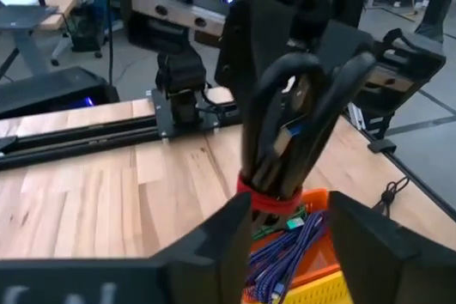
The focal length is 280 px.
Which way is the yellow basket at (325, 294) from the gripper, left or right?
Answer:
Right
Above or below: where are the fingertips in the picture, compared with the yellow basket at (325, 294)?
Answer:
Above
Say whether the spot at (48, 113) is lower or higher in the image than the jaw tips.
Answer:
Higher
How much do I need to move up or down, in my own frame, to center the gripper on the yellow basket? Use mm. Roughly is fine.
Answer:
Down by 200 mm
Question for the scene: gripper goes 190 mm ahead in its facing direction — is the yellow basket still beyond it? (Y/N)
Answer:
N
